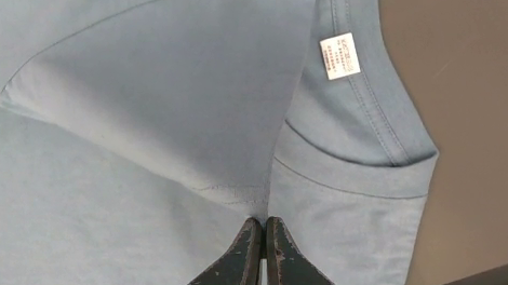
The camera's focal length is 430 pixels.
<question>how wide the neck label at <339, 55> is? (in centimetres)</question>
<answer>2.1</answer>
